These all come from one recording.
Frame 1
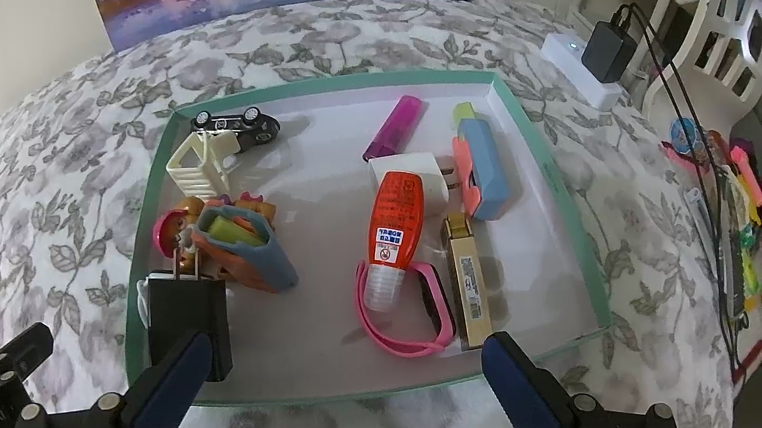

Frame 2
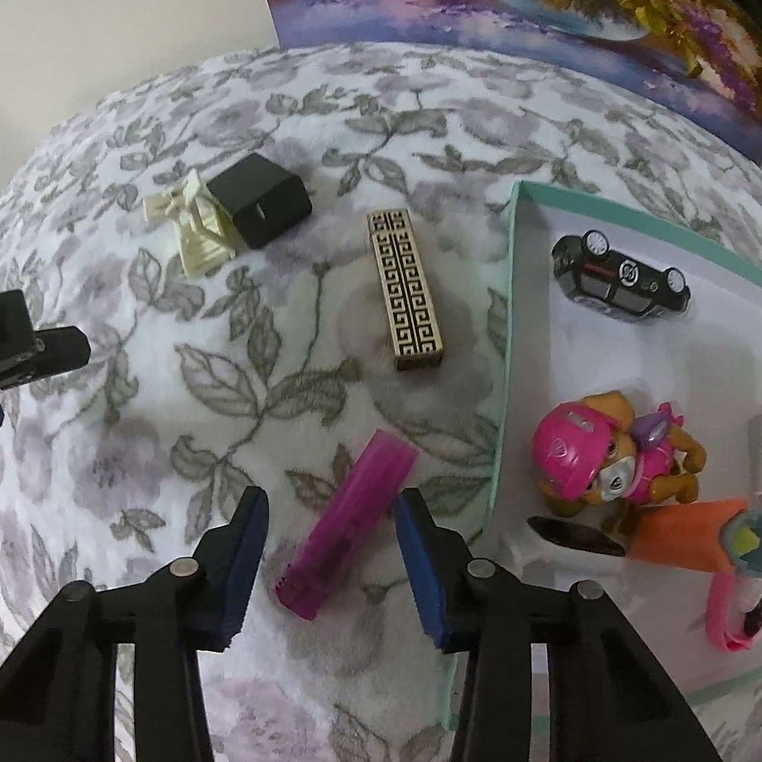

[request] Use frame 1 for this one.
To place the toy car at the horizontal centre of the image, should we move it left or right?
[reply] right
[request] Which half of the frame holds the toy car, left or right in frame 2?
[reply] right
